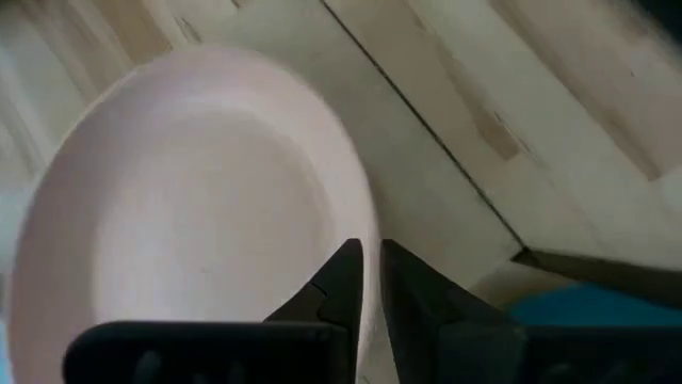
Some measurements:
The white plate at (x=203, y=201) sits 11 centimetres from the gripper's fingertips.
